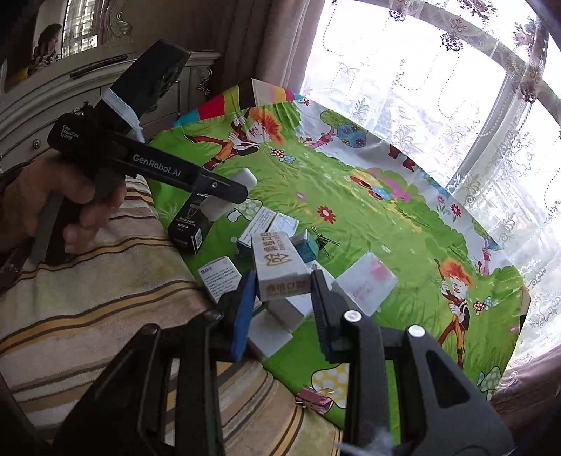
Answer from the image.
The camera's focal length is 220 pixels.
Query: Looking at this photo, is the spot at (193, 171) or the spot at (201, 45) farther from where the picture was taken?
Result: The spot at (201, 45)
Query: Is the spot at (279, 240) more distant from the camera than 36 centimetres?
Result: No
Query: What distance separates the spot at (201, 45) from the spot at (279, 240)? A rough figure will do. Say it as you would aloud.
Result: Seventy-three centimetres
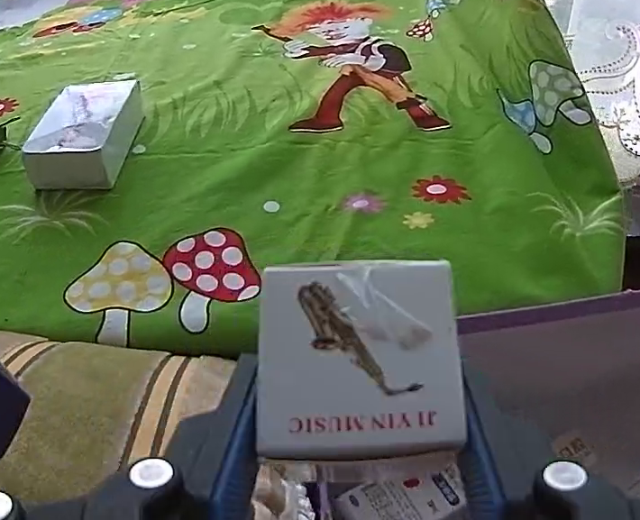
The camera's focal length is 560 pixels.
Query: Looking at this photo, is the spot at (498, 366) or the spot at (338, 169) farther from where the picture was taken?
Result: The spot at (338, 169)
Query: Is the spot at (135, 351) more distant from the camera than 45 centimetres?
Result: No
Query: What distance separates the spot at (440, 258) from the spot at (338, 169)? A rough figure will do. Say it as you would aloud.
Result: Ten centimetres
